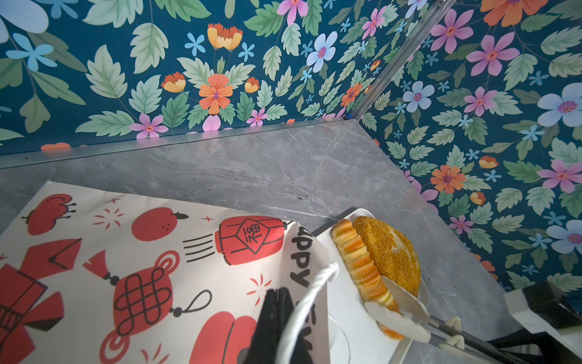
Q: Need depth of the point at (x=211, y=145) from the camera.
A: 16.8 inches.
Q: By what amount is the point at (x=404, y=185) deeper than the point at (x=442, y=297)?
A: 8.1 inches.
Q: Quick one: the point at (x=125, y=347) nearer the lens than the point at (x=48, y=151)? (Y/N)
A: Y.
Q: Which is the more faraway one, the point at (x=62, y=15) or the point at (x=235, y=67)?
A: The point at (x=235, y=67).
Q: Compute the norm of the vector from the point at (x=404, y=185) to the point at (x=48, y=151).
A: 33.2 inches.
